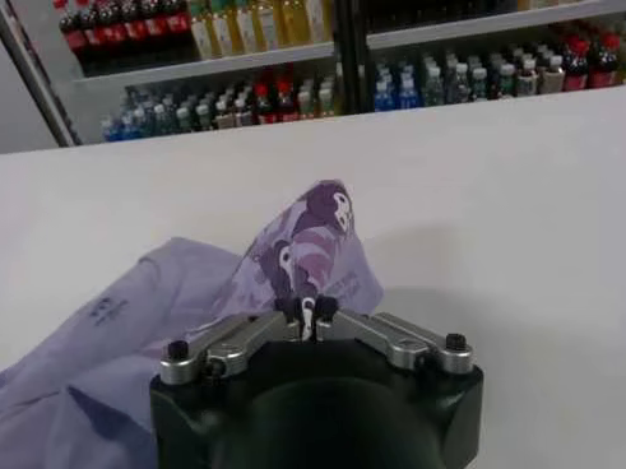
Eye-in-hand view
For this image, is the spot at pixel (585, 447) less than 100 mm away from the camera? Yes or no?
No.
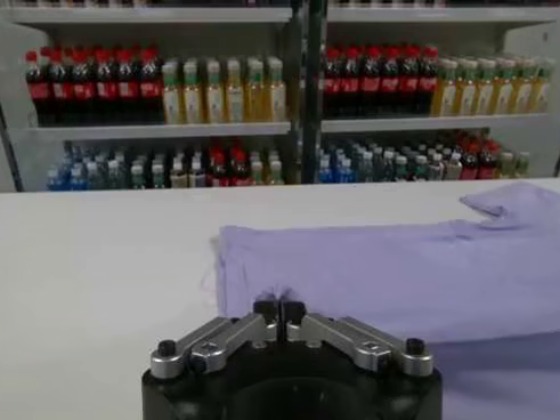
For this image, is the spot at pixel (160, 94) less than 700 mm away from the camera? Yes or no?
No.
